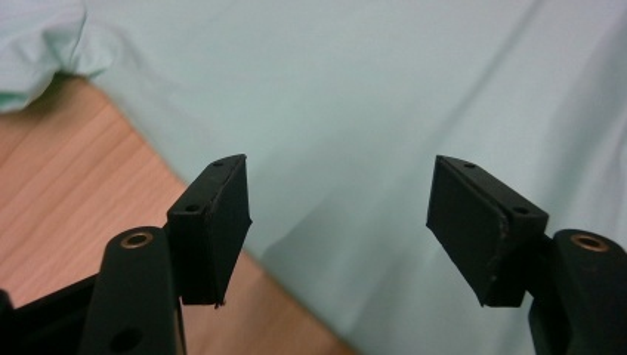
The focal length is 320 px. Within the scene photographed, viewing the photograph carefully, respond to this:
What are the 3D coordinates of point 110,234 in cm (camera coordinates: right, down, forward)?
(-8.1, 2.3, 12.7)

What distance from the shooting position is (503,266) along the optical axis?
7.0cm

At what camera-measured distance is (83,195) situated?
135mm

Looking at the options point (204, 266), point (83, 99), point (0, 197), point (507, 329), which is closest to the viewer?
point (204, 266)

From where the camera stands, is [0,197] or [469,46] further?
[469,46]

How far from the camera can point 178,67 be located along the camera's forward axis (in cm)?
16.9

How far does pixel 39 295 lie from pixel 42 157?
0.063 metres

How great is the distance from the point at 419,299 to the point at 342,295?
0.028 meters

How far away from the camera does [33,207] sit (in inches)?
5.24

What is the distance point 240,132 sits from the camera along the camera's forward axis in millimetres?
149

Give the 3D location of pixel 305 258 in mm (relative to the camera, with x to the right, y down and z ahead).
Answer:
(-3, 31, 122)

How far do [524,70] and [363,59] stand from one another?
0.084m

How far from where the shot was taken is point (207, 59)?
6.75 inches

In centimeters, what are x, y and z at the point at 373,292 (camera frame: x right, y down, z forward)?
(2.2, 4.1, 11.6)

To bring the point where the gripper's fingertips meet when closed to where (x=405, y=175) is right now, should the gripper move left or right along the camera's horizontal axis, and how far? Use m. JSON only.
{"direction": "right", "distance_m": 0.030}

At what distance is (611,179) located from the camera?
135 mm

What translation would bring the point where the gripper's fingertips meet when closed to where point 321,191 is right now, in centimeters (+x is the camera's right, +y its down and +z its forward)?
(-0.7, 0.4, 2.3)

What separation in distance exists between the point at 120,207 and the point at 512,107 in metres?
0.184

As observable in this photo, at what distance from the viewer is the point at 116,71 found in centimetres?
16.8

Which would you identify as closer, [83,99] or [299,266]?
[299,266]

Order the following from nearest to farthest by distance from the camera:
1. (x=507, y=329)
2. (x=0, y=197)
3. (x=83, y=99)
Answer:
1. (x=507, y=329)
2. (x=0, y=197)
3. (x=83, y=99)

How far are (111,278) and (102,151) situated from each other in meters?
0.109

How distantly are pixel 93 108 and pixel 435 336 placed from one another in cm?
18.0

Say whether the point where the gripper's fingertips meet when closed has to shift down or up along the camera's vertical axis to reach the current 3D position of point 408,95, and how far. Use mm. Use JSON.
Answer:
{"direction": "up", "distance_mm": 43}

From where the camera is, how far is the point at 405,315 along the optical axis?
0.368ft

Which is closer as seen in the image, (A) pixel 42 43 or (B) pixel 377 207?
(B) pixel 377 207

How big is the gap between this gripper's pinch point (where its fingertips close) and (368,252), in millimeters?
31
